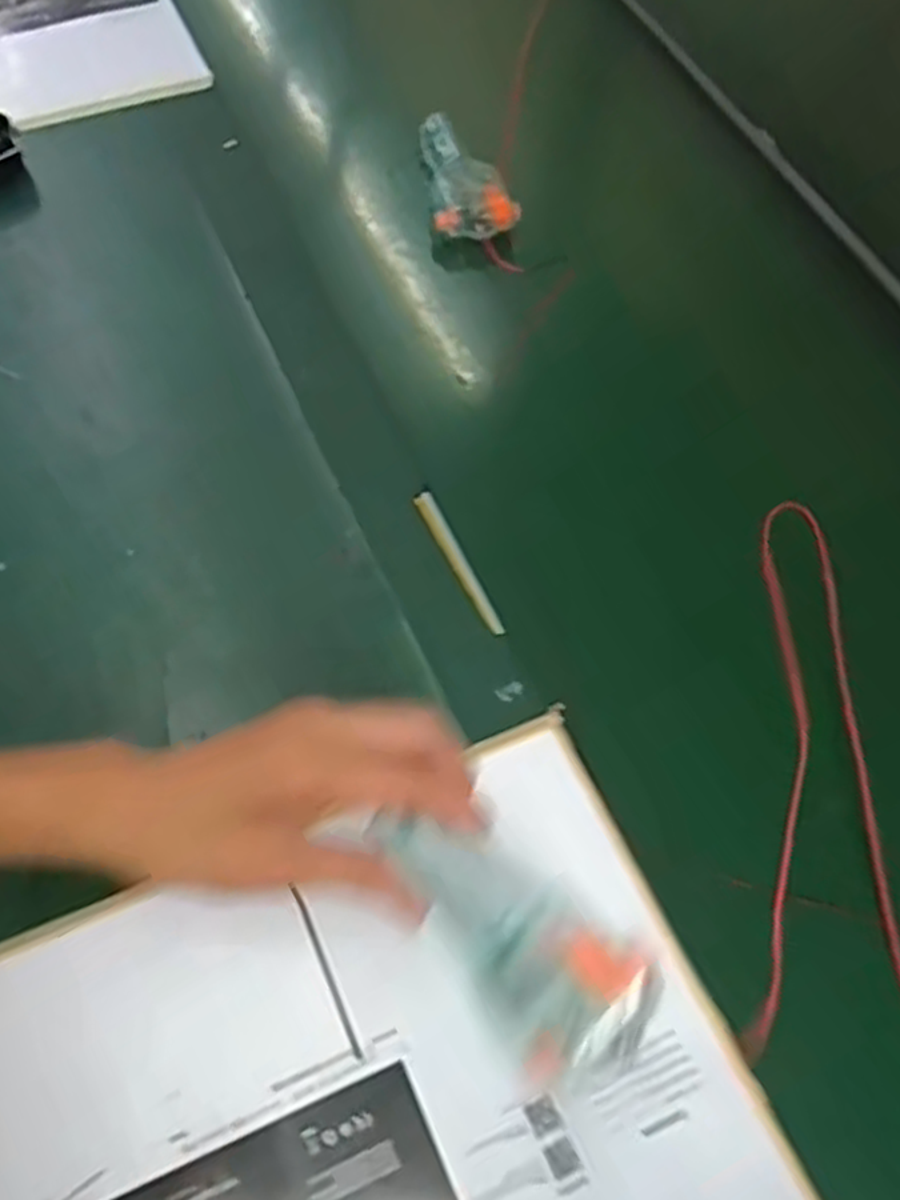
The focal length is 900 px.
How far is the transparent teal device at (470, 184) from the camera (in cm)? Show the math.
Edge pixels: (443, 113), (464, 239)
True span ≈ 9.9 cm
Span in pixels = √((464 − 443)² + (239 − 113)²) = 128 px
Distance from the camera = focal length × true span ÷ span in pixels = 900 × 9.9 ÷ 128 = 69.6 cm
